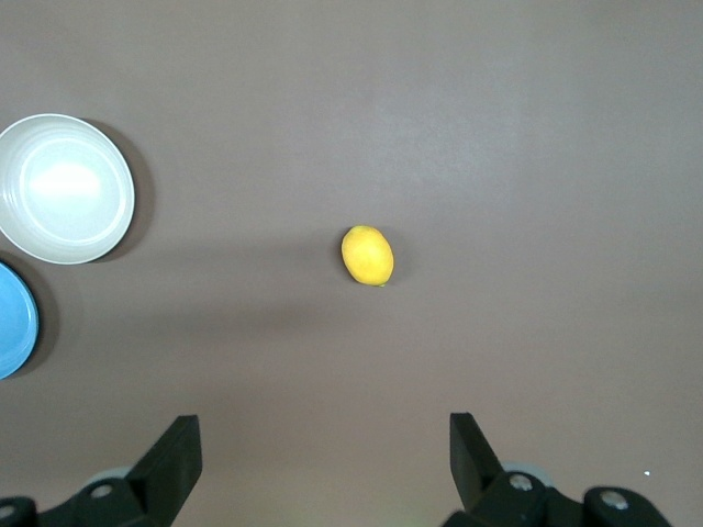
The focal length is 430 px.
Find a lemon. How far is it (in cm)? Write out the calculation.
Pixel: (367, 255)
Endpoints: (367, 226), (367, 283)
Size in pixels = 283 - 226 = 57 px
Real size ≈ 7.7 cm
Depth = focal length × real size / size in pixels = 430 × 7.7 / 57 = 58.1 cm
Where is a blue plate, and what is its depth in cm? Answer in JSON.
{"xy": [18, 307], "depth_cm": 59.7}
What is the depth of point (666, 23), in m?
0.549
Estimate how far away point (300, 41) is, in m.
0.552
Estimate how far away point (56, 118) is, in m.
0.550
